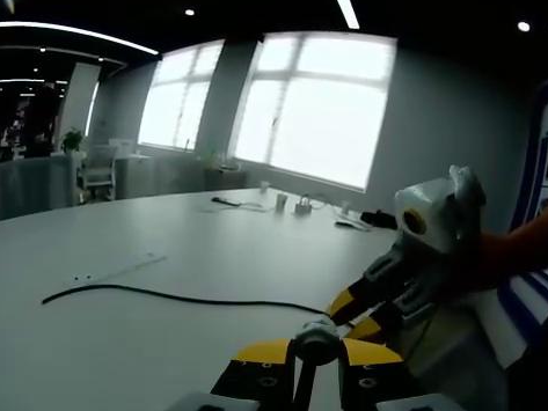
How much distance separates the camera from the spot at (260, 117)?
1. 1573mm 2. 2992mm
2
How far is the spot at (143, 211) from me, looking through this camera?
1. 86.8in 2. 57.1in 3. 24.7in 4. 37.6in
4
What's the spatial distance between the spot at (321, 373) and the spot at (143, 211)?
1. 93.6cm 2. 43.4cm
1
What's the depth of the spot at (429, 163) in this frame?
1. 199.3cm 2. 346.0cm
1
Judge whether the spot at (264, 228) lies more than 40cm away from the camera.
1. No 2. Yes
2
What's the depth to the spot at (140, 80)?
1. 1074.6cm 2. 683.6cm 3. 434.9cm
3
